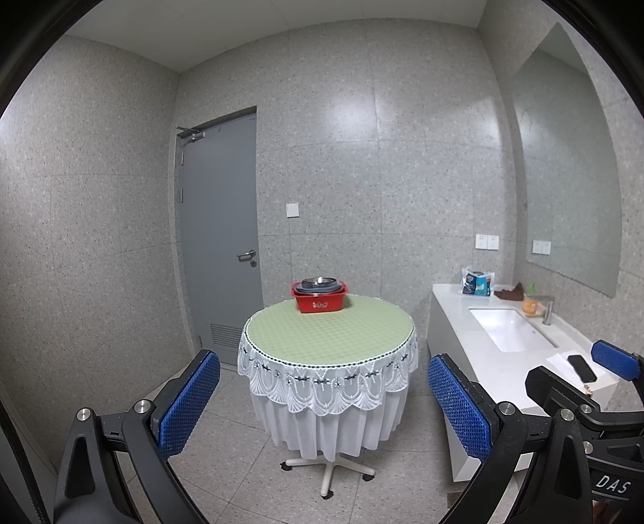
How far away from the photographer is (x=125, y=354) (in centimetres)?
144.2

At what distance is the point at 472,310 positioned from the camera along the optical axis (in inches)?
44.44

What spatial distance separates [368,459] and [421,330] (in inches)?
34.52

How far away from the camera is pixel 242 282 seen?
6.204 ft

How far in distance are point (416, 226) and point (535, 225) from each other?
2.537 feet

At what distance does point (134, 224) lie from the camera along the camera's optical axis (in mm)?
1538

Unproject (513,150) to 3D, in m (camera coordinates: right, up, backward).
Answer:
(1.245, 0.857, -1.158)

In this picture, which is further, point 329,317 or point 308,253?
point 308,253

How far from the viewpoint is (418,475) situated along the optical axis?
0.954m

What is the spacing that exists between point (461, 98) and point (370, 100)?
62.5 cm

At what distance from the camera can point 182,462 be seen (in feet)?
3.354

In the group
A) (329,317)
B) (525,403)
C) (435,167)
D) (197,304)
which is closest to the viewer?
(525,403)

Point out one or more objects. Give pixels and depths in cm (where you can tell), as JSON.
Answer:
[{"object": "round table", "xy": [330, 335], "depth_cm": 77.9}, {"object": "red plastic basin", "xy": [321, 302], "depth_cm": 96.3}, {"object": "grey door", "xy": [221, 234], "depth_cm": 185.1}, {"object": "steel bowl", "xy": [319, 282]}]

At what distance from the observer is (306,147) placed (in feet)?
4.960

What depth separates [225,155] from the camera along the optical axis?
1.703 meters

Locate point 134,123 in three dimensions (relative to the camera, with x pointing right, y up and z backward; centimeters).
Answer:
(-154.3, 126.9, -132.0)

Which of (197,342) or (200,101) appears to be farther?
(197,342)

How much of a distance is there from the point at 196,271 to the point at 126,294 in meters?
0.667
